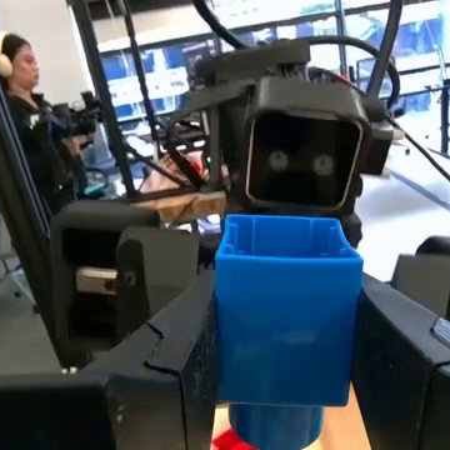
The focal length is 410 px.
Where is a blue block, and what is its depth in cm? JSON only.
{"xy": [290, 264], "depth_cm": 8.5}
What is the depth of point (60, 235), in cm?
15.4
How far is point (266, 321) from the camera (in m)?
0.088
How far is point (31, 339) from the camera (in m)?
2.354
